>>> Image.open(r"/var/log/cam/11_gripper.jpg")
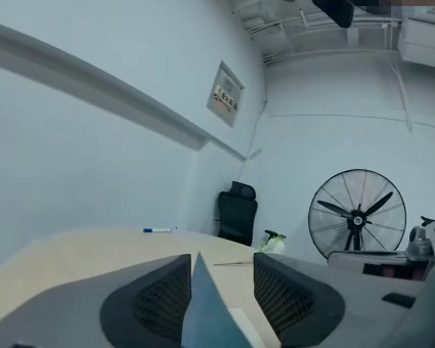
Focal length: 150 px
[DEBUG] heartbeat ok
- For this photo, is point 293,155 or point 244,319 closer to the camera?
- Point 244,319.
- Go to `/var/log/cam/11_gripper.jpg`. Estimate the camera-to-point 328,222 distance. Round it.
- 4 ft.
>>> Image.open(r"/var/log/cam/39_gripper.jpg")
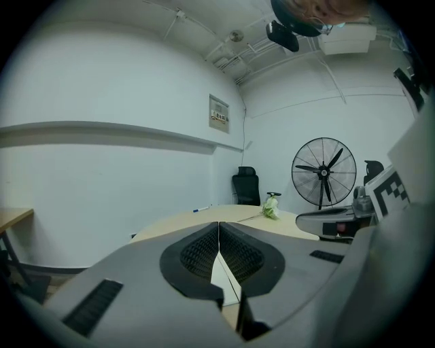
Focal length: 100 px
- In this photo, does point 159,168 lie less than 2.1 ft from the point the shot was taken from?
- No.
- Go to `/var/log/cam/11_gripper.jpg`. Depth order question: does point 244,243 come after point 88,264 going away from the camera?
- Yes.
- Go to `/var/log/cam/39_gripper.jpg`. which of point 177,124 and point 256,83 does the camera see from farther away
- Point 256,83.
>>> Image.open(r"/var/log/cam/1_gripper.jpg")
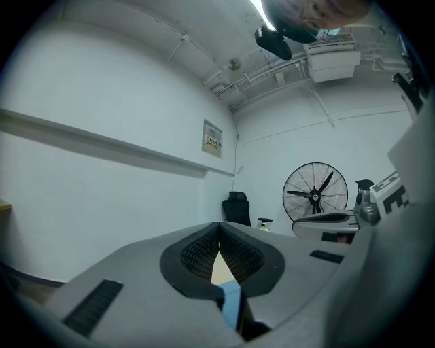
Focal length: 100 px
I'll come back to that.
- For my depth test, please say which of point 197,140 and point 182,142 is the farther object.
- Point 197,140.
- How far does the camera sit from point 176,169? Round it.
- 4 ft.
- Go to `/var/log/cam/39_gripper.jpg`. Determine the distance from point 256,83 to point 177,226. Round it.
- 9 ft.
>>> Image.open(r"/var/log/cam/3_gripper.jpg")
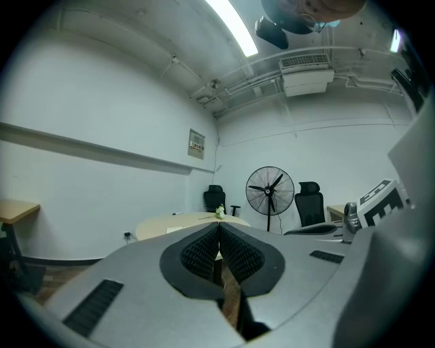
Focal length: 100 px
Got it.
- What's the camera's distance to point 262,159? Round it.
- 7 ft.
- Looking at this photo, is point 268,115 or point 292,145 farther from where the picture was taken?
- Point 268,115.
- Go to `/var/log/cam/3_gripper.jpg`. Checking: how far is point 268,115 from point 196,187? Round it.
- 8 ft.
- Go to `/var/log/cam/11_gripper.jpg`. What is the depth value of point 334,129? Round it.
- 5 ft.
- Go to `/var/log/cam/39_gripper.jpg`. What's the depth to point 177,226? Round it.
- 2 ft.
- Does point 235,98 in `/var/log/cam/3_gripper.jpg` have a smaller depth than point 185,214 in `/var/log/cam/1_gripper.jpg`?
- No.
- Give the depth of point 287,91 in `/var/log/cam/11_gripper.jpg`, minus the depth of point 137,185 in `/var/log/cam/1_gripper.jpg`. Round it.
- 3 ft.
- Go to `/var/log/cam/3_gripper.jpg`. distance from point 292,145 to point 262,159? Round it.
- 2 ft.
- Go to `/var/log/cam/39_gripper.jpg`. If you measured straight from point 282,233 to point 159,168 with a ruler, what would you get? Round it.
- 4 ft.
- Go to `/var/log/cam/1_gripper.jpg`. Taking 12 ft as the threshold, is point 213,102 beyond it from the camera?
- No.
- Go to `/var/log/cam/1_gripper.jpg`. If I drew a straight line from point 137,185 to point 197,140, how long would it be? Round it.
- 3 ft.
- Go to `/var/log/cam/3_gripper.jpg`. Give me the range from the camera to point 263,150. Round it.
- 7 ft.
